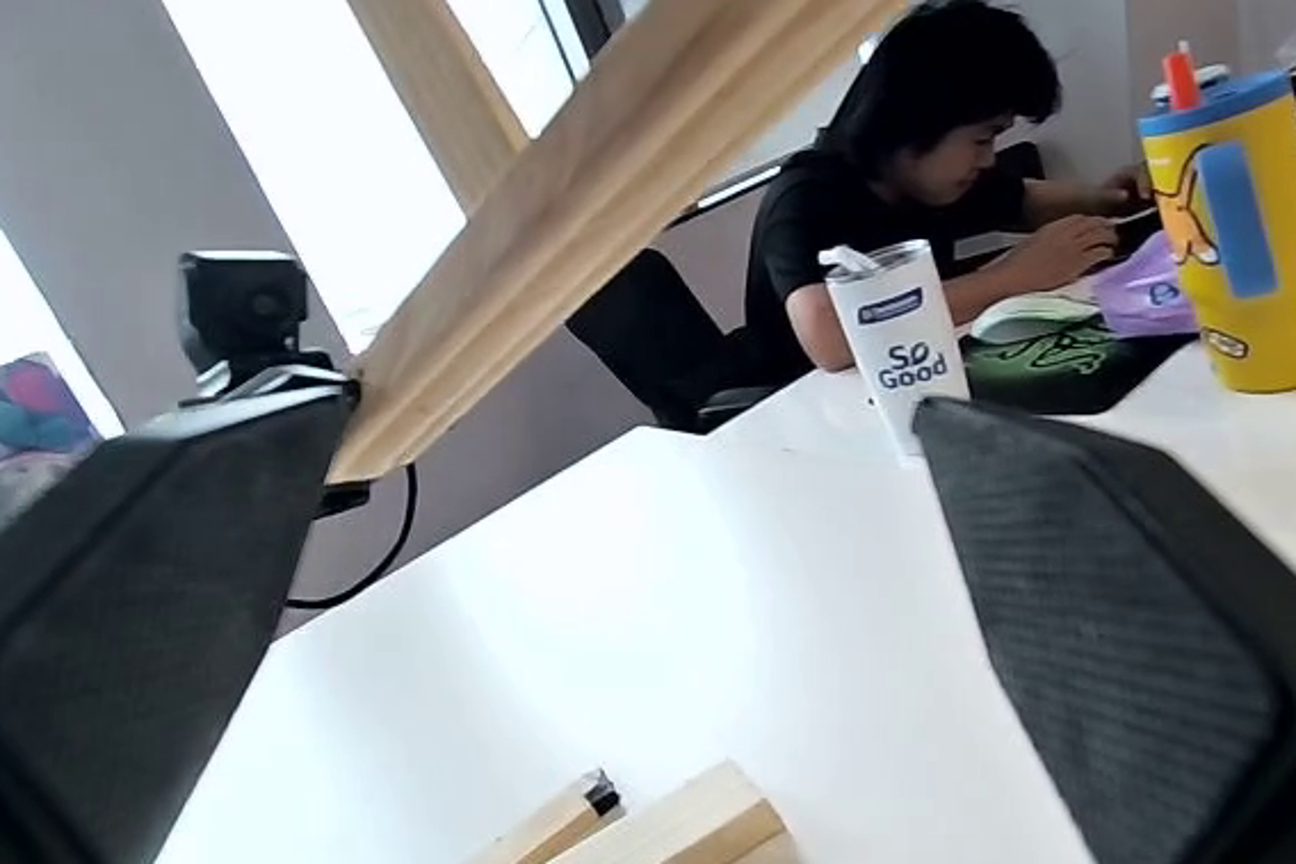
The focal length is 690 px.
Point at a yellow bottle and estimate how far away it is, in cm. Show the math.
Position in the image: (1228, 160)
Edges: (1210, 89), (1282, 388)
Span in pixels = sqrt((1282 - 1210)^2 + (388 - 89)^2) = 308 px
Actual span: about 21.0 cm
Depth = focal length * actual span / span in pixels = 690 * 21.0 / 308 = 47.0 cm
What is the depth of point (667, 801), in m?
0.331
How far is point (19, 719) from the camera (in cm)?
4.9
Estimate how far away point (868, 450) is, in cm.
64.0
